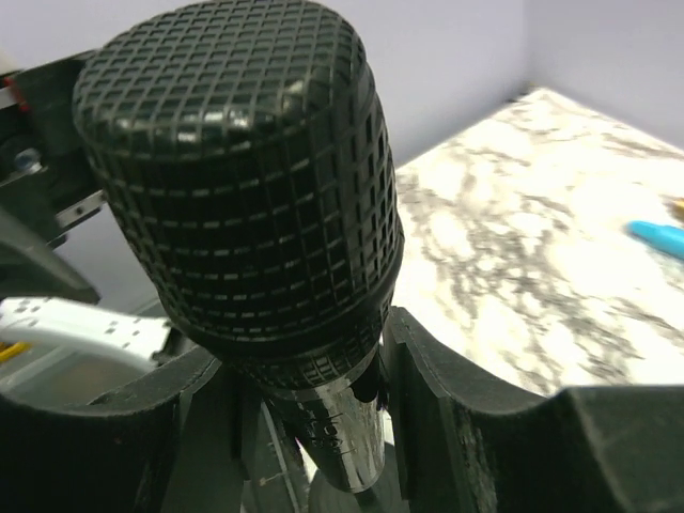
Input: closer one? the point at <39, 276> / the point at <409, 257>
Reply in plain English.
Output: The nearer to the camera, of the point at <39, 276> and the point at <409, 257>, is the point at <39, 276>.
Input: What's the distance to the point at <464, 252> from the camera position? No need to be exact. Reply in plain English.
Output: Looking through the camera, the point at <464, 252> is about 66 cm away.
Input: If you measured from the camera, would the point at <264, 488> or the point at <249, 405> be closer? Reply in plain English.
Output: Checking the point at <264, 488> against the point at <249, 405>, the one with less depth is the point at <249, 405>.
